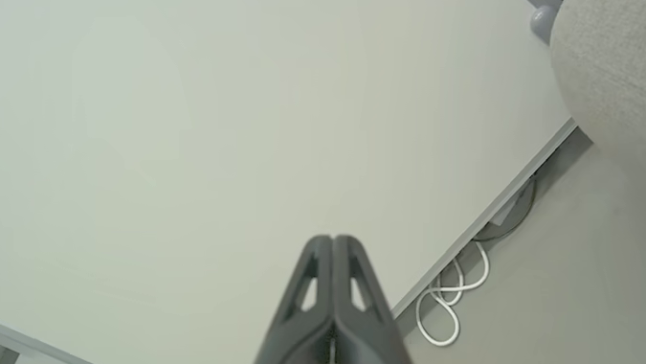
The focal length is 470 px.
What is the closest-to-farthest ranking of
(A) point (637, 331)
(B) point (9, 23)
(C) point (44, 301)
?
(A) point (637, 331)
(B) point (9, 23)
(C) point (44, 301)

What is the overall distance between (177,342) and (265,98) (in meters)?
0.508

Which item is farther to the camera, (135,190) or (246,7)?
(135,190)

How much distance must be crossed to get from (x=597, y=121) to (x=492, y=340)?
480mm

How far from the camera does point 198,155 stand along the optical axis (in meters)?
0.736

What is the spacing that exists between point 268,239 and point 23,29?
459mm

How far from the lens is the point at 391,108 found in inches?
28.38

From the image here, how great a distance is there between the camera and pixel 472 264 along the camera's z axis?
0.878 m

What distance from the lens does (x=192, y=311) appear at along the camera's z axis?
860 millimetres

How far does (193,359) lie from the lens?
2.982ft

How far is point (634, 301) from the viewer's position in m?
0.564

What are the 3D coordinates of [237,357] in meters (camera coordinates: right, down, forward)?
(-0.172, 0.350, 0.911)

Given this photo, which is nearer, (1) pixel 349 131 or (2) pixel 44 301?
(1) pixel 349 131

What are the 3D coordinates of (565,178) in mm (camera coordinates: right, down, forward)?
(414, -6, 795)

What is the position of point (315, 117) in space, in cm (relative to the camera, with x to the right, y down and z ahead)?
(-1.3, -9.6, 72.0)

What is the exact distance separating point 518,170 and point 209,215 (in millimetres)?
517

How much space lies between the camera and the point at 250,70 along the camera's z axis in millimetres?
689

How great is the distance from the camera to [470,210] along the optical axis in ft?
2.623

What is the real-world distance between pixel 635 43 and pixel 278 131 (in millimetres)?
506

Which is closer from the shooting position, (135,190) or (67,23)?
(67,23)

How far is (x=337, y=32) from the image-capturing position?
0.673 metres

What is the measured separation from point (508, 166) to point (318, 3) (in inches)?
15.53

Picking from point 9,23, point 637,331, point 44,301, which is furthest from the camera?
point 44,301
